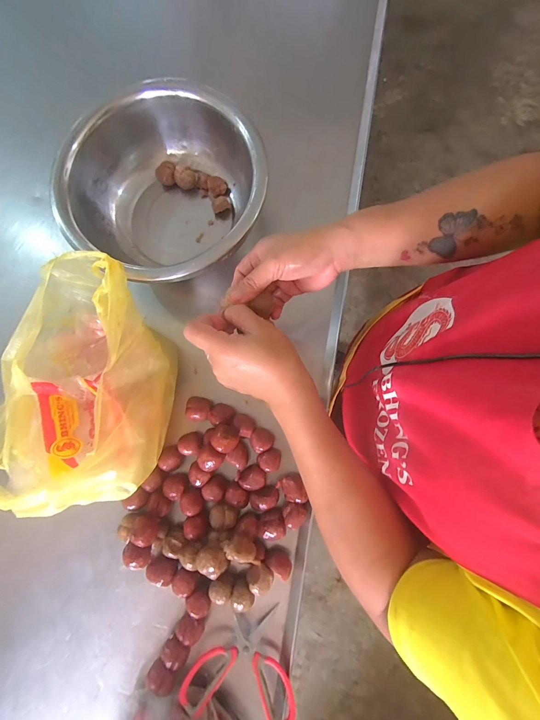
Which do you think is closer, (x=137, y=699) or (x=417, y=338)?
(x=417, y=338)

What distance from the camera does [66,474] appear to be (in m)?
0.361

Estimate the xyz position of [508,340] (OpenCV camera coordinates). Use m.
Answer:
(0.146, -0.012, 0.199)

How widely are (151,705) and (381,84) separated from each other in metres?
2.031

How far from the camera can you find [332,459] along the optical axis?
0.967 ft

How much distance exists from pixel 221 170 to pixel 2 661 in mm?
788

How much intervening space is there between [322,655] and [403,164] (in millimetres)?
1908

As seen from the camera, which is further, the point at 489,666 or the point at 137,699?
the point at 137,699

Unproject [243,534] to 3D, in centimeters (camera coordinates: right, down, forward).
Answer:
(-3.5, 22.5, 41.7)

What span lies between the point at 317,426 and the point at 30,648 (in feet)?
1.700

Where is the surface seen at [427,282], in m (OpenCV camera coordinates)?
(0.213, -0.104, 0.438)

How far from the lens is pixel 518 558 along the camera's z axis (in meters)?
0.167

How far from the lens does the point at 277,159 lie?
640 mm

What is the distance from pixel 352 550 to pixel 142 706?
0.366m

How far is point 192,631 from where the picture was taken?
41.9 centimetres

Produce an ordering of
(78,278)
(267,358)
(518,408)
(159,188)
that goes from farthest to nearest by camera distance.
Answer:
(159,188), (78,278), (267,358), (518,408)

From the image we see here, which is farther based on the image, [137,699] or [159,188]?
[159,188]

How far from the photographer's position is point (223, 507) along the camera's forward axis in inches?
17.30

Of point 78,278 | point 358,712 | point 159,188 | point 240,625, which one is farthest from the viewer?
point 358,712

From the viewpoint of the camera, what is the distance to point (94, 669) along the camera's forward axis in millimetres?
429

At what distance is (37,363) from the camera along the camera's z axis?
0.449m

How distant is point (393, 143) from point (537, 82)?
0.674 metres

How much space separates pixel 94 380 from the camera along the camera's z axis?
0.388 metres
